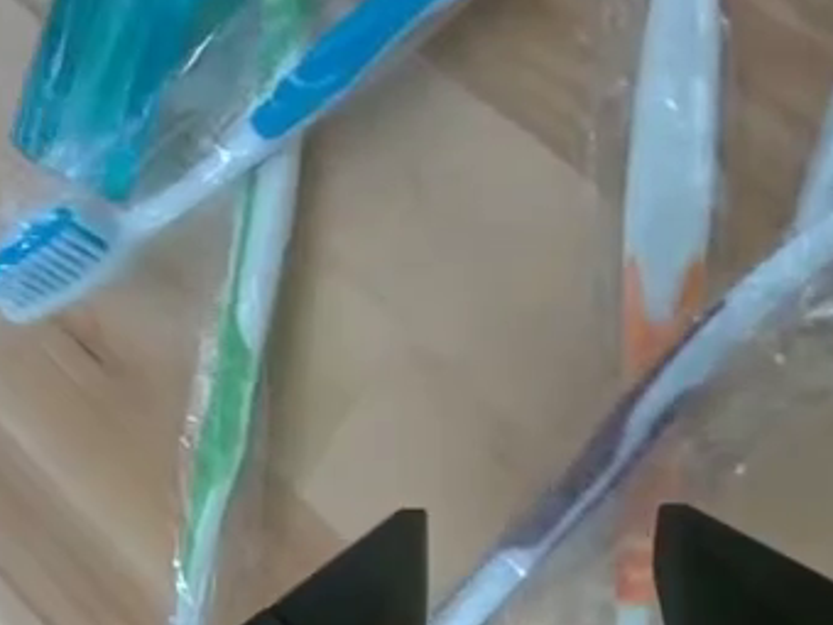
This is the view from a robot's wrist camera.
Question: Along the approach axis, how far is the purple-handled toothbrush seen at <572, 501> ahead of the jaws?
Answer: 0.018 m forward.

